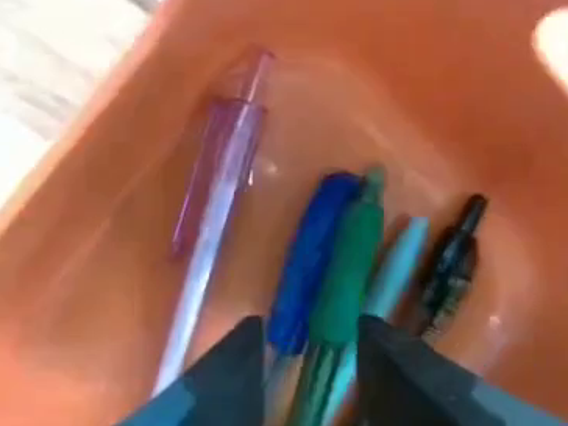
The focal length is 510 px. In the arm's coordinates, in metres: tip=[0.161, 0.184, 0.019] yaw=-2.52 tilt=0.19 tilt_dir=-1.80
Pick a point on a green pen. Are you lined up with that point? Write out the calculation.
Green pen: at (353, 256)
Spot straight below the gripper: (293, 294)
Gap right in the picture ≈ 0.015 m
Gap up in the picture ≈ 0.010 m
Picture right, in the arm's axes = (cos(yaw), sin(yaw)) = (cos(-2.52), sin(-2.52)) = (-0.813, -0.582)
Picture up, in the arm's axes = (-sin(yaw), cos(yaw)) = (0.582, -0.813)
Move = gap right * picture right + gap up * picture up = 0.015 * (-0.813, -0.582) + 0.010 * (0.582, -0.813) = (-0.006, -0.017) m
Target = tip + move = (0.161, 0.184) + (-0.006, -0.017) = (0.155, 0.167) m
Distance to move = sqrt((-0.006)^2 + (-0.017)^2) = 0.018 m
Lined up (within 0.02 m)? 0.018 < 0.02, so yes
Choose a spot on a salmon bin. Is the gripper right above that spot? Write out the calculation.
Salmon bin: at (72, 326)
Spot straight below the gripper: (293, 294)
Gap right in the picture ≈ -0.059 m
Gap up in the picture ≈ -0.008 m
Picture right, in the arm's axes = (cos(yaw), sin(yaw)) = (cos(-2.52), sin(-2.52)) = (-0.813, -0.582)
Picture up, in the arm's axes = (-sin(yaw), cos(yaw)) = (0.582, -0.813)
Move = gap right * picture right + gap up * picture up = -0.059 * (-0.813, -0.582) + (-0.008) * (0.582, -0.813) = (0.043, 0.041) m
Target = tip + move = (0.161, 0.184) + (0.043, 0.041) = (0.204, 0.225) m
Distance to move = sqrt(0.043^2 + 0.041^2) = 0.059 m
Lined up (within 0.02 m)? 0.059 >= 0.02, so no
